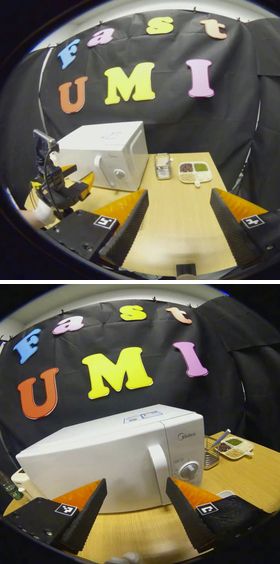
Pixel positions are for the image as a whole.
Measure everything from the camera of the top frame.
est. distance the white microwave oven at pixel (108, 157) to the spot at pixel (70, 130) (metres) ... 0.781
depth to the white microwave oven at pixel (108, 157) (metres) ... 0.442
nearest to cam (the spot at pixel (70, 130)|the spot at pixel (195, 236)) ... spot at pixel (195, 236)
